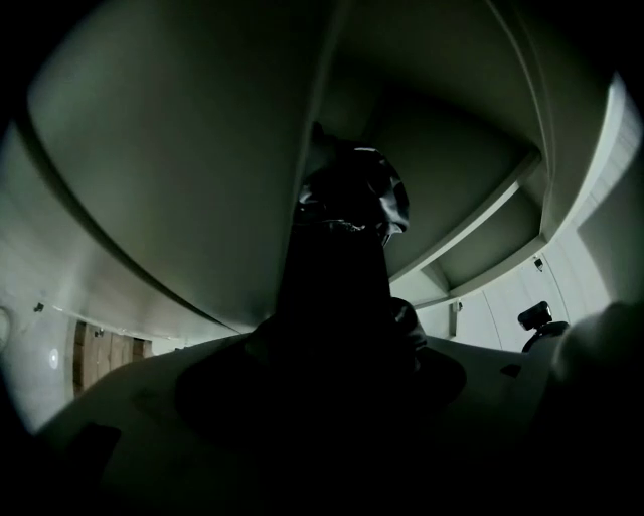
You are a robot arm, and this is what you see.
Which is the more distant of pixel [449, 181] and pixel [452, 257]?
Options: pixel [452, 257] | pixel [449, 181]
pixel [452, 257]
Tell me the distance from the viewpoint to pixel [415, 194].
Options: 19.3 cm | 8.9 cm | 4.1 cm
19.3 cm
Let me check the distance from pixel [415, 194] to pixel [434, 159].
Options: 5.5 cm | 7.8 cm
5.5 cm
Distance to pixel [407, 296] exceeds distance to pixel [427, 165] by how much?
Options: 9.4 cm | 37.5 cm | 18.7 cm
9.4 cm
